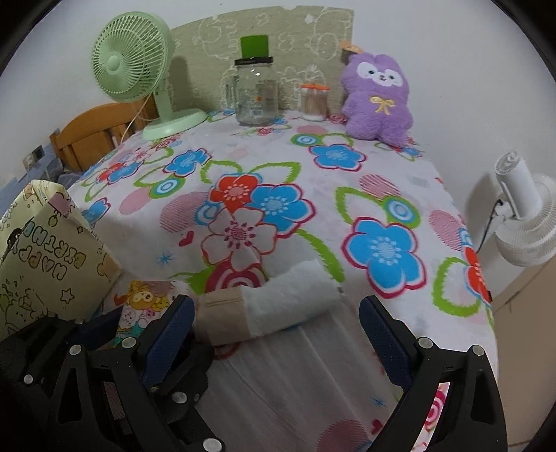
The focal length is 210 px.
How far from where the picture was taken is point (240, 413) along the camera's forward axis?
0.09 m

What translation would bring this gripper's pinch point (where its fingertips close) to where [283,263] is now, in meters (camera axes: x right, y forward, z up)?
(0.004, 0.036, 0.017)

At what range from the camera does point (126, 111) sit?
0.49m

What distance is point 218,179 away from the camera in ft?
0.82

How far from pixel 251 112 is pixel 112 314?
384 millimetres

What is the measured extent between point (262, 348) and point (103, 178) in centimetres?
40.5

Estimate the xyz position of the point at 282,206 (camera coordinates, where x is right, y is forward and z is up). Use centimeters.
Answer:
(0.6, 21.0, 3.1)

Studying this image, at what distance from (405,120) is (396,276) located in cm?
31.4

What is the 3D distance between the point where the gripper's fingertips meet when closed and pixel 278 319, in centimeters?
1.4

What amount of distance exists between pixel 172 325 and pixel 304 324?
0.08m

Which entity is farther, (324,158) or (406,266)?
(324,158)

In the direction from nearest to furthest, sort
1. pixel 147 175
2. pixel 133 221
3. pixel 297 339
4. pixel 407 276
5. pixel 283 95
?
pixel 297 339 → pixel 407 276 → pixel 133 221 → pixel 147 175 → pixel 283 95

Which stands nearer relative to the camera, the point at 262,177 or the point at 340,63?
the point at 262,177

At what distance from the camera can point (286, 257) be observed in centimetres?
16.9

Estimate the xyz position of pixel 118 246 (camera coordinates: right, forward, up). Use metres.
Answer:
(-0.166, 0.181, -0.009)

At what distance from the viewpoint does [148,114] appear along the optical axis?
1.639 ft

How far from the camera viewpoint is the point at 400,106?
28.2 centimetres

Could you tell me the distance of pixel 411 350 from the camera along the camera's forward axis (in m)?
0.06

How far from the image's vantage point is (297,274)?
13.5 cm

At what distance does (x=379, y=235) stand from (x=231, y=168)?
19.7 cm

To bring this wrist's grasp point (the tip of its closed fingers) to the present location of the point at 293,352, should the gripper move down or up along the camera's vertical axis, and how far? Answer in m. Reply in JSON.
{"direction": "down", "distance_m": 0.034}

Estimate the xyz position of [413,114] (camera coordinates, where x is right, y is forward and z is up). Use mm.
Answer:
(329, 374, 298)

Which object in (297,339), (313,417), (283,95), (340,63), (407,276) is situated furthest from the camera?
(283,95)

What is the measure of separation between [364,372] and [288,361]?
1.93 inches

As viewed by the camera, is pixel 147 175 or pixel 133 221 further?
pixel 147 175

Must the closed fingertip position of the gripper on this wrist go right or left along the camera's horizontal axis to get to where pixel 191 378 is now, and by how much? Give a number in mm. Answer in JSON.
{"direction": "left", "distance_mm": 45}

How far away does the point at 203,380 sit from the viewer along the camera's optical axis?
0.10 metres
